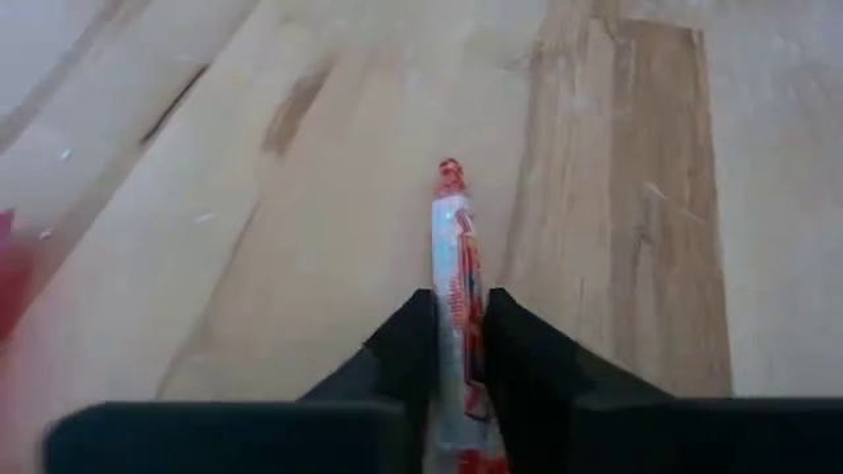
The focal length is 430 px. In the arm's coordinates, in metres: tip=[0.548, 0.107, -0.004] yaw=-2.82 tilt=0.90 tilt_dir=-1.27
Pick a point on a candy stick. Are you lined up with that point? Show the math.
Candy stick: pixel (453, 263)
Where the gripper would land if lowered straight down: (460, 310)
Offset right in the picture ≈ -0.003 m
Offset up in the picture ≈ 0.004 m
Picture right, in the arm's axes = (cos(yaw), sin(yaw)) = (cos(-2.82), sin(-2.82)) = (-0.949, -0.316)
Picture up, in the arm's axes = (-sin(yaw), cos(yaw)) = (0.316, -0.949)
Move = offset right × picture right + offset up × picture up = -0.003 × (-0.949, -0.316) + 0.004 × (0.316, -0.949) = (0.004, -0.003) m
New position = tip + move = (0.548, 0.107) + (0.004, -0.003) = (0.552, 0.104) m
Distance to move = √(0.004² + (-0.003)²) = 0.005 m
Lined up (within 0.02 m)? 0.005 < 0.02, so yes
